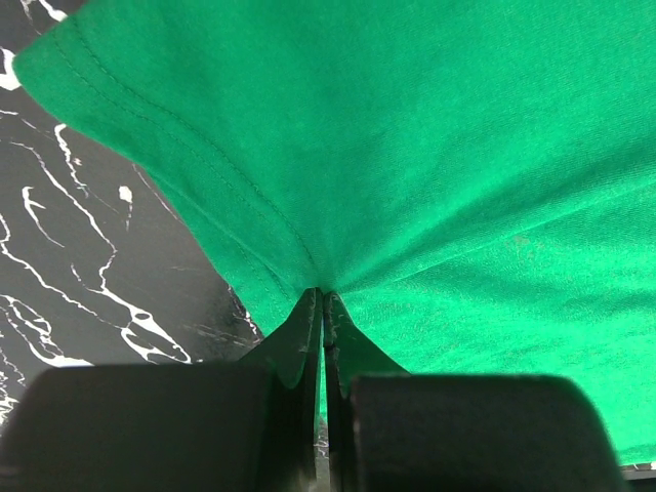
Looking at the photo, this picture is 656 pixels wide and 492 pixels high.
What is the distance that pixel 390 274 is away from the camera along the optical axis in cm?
14.7

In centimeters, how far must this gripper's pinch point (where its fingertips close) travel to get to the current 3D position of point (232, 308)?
5.1

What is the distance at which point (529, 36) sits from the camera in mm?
103

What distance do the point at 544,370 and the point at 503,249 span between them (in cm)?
8.0

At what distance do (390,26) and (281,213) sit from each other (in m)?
0.067

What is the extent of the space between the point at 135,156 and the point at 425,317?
0.123 m

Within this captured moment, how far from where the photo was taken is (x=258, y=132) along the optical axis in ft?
0.414

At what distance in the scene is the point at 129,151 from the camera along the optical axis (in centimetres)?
12.7

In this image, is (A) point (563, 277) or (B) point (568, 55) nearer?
(B) point (568, 55)

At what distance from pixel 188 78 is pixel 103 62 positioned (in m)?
0.024

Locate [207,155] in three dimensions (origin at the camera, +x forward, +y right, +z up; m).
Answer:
(0.131, -0.040, 0.031)

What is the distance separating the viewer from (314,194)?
13.6 cm

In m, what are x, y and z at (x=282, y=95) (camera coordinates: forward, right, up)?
(0.119, -0.014, 0.046)

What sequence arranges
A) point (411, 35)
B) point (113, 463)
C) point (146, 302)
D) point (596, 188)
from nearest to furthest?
point (113, 463) → point (411, 35) → point (596, 188) → point (146, 302)

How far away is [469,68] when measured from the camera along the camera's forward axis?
0.357 ft

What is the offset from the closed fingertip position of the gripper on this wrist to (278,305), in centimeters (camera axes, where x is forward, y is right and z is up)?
(1.7, -1.9, -0.4)

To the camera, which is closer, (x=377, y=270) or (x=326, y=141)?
(x=326, y=141)

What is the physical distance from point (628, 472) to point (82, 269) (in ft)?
1.086

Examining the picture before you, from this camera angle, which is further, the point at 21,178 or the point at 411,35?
the point at 21,178

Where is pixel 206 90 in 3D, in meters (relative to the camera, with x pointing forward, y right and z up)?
(0.120, -0.037, 0.048)

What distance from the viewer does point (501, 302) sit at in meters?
0.156

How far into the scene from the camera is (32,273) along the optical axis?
6.77 inches

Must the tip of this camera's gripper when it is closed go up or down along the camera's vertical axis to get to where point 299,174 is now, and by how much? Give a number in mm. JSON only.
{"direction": "up", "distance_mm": 44}

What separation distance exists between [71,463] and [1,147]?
0.500 ft

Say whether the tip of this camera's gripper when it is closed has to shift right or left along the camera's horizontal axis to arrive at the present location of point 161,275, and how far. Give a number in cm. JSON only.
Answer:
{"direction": "left", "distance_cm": 6.9}

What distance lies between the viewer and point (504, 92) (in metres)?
0.112

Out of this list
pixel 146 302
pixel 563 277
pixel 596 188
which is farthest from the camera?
pixel 146 302
